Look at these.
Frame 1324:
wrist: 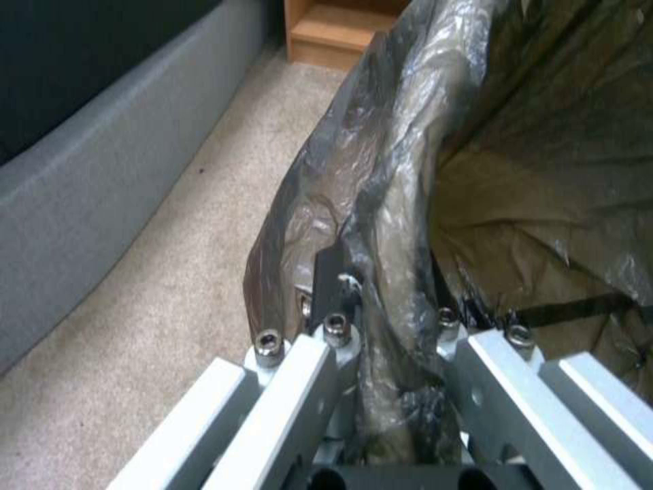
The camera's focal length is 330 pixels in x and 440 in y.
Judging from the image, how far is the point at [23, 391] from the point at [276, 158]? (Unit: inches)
20.0 inches
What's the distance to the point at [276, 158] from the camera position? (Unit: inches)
28.5 inches
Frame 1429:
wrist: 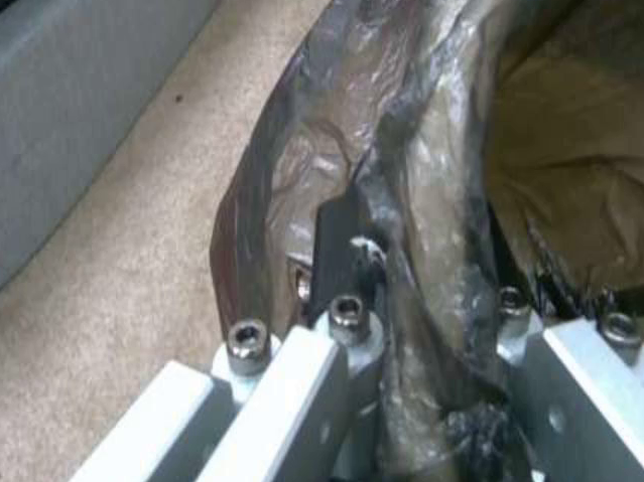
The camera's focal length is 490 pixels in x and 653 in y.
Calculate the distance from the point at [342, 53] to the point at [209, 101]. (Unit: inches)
22.6 inches
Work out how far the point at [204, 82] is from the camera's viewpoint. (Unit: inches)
28.3 inches
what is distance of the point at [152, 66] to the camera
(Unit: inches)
26.3 inches
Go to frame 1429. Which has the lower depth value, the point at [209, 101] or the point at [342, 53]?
the point at [342, 53]
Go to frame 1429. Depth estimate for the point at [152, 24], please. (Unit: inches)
25.3 inches
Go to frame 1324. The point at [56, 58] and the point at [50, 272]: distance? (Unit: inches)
8.6 inches
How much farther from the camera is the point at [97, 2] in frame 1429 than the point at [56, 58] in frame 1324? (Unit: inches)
4.4 inches
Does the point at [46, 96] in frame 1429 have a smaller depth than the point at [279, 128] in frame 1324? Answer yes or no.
yes
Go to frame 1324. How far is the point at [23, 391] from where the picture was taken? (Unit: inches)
17.5 inches
